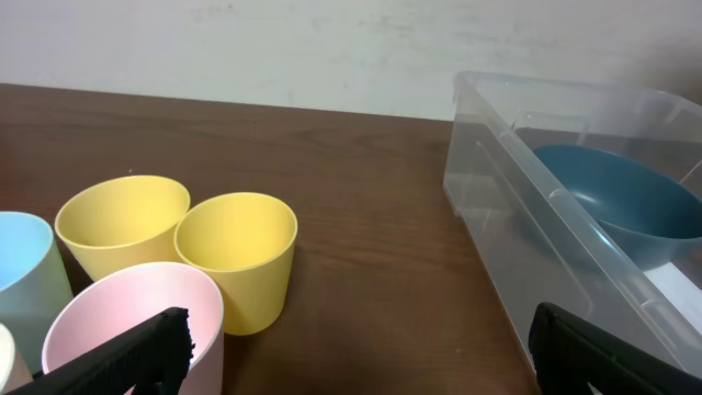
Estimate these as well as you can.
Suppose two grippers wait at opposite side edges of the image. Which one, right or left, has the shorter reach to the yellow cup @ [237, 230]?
left

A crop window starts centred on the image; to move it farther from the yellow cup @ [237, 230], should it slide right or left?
right

